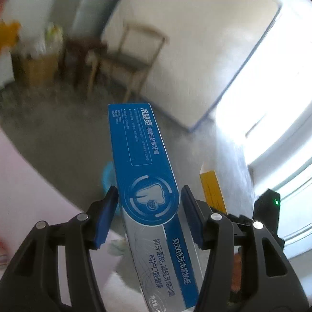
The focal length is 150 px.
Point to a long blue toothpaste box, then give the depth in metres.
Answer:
(145, 168), 0.116 metres

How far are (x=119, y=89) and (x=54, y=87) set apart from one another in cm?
67.7

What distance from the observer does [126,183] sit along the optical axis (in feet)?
0.356

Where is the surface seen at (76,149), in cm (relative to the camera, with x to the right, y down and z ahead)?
(-47.4, -4.1, 79.2)

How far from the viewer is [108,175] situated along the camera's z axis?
0.571 metres

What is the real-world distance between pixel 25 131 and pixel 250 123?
9.655ft

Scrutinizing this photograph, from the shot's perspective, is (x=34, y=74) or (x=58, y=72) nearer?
(x=34, y=74)

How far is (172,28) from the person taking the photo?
95.2cm

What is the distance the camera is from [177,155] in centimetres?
115.6

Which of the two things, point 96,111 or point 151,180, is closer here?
point 151,180

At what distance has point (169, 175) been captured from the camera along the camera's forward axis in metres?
0.119

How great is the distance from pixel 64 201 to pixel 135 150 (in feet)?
0.613

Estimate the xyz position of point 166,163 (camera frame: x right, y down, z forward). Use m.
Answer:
(0.009, 0.006, 0.123)

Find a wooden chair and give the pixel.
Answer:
(130, 52)

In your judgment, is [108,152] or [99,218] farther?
[108,152]

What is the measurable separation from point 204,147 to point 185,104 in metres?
0.455

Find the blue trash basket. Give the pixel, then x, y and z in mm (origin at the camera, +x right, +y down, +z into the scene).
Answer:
(108, 176), at (-193, 84, 576)

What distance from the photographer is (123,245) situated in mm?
214

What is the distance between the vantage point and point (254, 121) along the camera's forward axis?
2104mm

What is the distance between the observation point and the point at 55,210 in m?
0.194

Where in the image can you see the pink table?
(5, 180)
